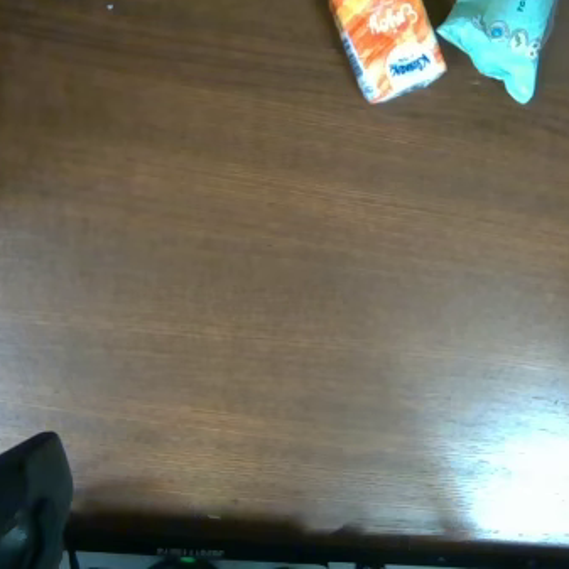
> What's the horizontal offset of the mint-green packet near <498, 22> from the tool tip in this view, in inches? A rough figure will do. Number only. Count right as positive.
4
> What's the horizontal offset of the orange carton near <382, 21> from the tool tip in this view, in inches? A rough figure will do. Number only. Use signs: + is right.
1
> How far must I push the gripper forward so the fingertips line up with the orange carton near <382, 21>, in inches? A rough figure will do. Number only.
12
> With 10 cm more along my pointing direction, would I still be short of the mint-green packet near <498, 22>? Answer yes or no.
Yes.
